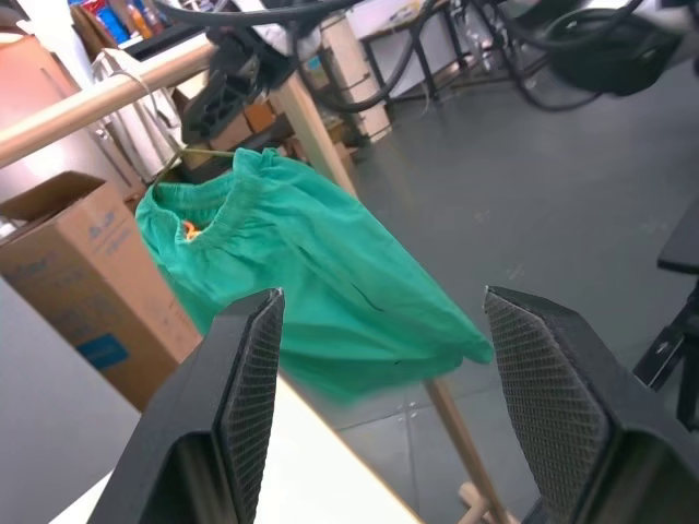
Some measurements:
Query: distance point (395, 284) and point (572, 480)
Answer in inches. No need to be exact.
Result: about 13 inches
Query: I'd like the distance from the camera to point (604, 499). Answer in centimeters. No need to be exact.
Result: about 6 centimeters
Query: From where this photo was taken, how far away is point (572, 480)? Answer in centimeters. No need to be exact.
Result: about 7 centimeters
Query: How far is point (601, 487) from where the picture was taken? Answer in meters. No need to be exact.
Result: about 0.06 meters
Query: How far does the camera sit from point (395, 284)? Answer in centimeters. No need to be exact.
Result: about 40 centimeters
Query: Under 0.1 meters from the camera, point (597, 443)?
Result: yes
